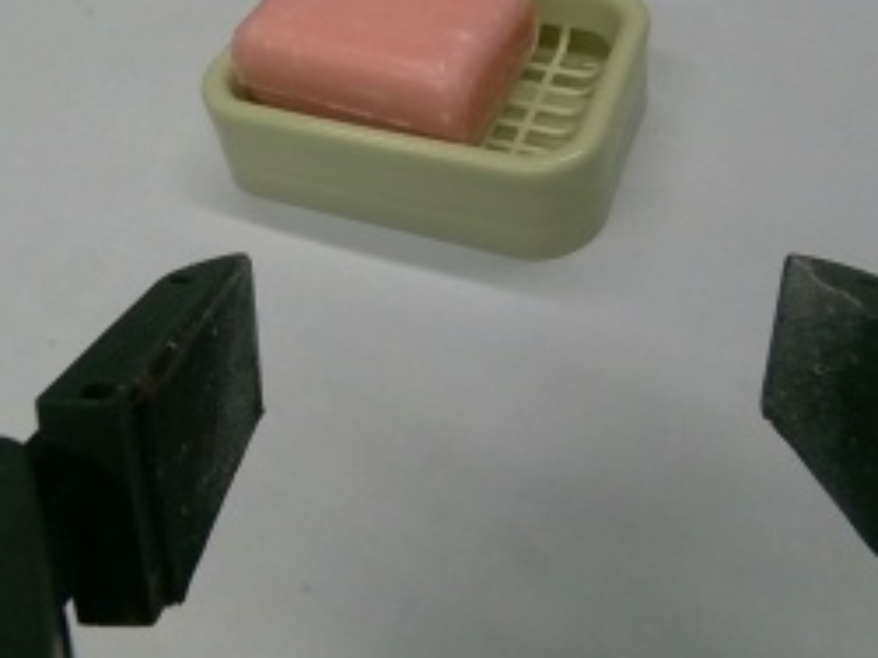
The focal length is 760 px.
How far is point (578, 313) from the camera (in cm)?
20.0
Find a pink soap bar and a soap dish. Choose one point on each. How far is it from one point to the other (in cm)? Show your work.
Pink soap bar: at (386, 40), depth: about 20.5 cm
Soap dish: at (508, 194), depth: about 19.5 cm
Offset across the image: about 5.4 cm
Depth offset = 20.5 - 19.5 = 1.0 cm
Distance = sqrt(offset across the image^2 + depth offset^2) = sqrt(5.4^2 + 1.0^2) = 5.5 cm
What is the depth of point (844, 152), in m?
0.222
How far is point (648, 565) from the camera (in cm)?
16.1
